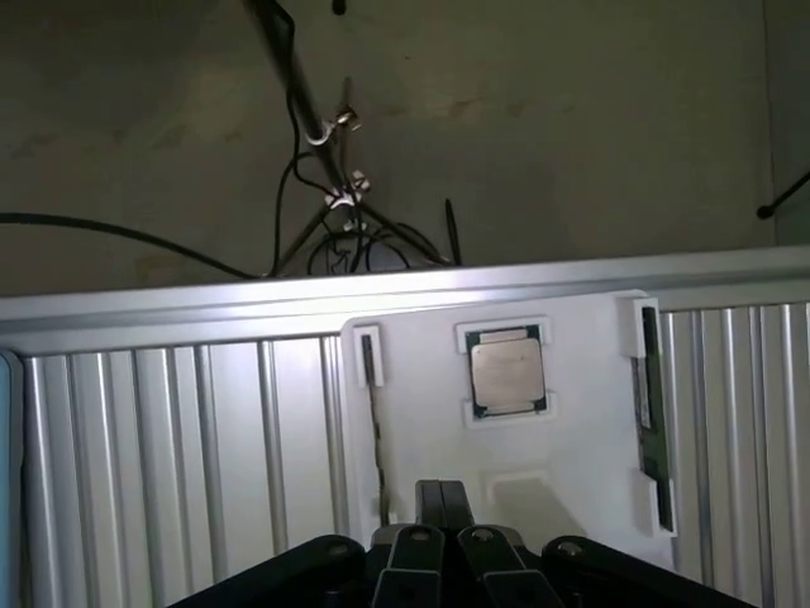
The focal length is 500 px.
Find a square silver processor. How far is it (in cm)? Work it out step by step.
Location: (508, 367)
Edge pixels: (472, 378), (543, 374)
Span in the image = √((543 − 472)² + (378 − 374)²) = 71 px
True span ≈ 4.2 cm
Depth = focal length × true span / span in the image = 500 × 4.2 / 71 = 29.6 cm
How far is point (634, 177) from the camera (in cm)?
118.8
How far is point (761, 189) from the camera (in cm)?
120.5
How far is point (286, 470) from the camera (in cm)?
31.2
